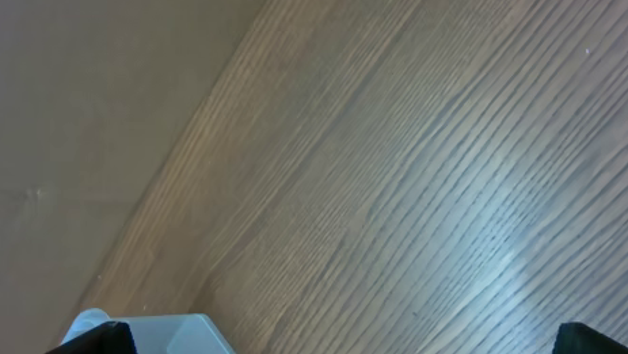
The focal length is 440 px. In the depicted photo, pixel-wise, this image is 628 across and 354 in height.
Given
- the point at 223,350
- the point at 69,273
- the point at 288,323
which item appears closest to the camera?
the point at 288,323

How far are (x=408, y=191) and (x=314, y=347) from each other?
0.587 feet

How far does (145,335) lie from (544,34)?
0.501 meters

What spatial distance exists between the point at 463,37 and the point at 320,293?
0.272m

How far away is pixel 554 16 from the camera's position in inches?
13.57

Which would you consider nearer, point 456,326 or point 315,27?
point 456,326

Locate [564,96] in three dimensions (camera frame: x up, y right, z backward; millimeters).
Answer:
(63, 197, -335)

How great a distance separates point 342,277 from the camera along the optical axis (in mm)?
419

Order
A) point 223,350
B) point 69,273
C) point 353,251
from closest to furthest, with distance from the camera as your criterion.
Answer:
point 353,251 < point 223,350 < point 69,273

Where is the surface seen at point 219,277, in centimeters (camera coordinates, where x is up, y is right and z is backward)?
(-11.3, -10.6, -49.9)

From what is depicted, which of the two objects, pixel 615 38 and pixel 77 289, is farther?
pixel 77 289

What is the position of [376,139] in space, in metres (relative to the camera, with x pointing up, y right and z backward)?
(0.036, 0.060, -0.416)

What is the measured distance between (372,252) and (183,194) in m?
0.256

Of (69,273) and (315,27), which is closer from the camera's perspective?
(315,27)

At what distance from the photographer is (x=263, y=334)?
18.09 inches

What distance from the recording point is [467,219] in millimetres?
364

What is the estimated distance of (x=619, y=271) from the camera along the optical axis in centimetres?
30.3

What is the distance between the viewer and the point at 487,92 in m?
0.366

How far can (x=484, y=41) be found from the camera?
0.372 m

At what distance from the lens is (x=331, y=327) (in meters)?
0.419

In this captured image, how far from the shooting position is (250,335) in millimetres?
468

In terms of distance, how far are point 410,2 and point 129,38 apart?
27.5cm

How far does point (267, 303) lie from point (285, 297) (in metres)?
0.023
